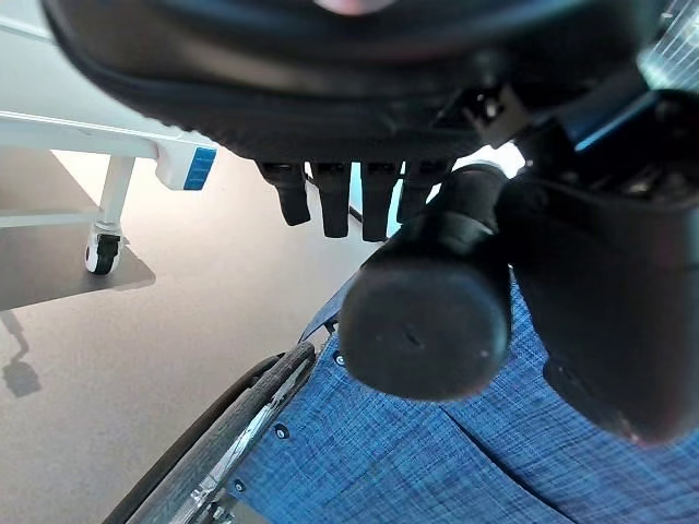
**Question:** depth from camera for the surface at <331, 134>
Use millimetres. Digits only.
**Answer:** 63

**Question:** depth from camera for the surface at <590, 335>
Use millimetres. Digits only.
**Answer:** 63

**Question:** depth from camera for the surface at <160, 55>
Use millimetres. Digits only.
**Answer:** 49

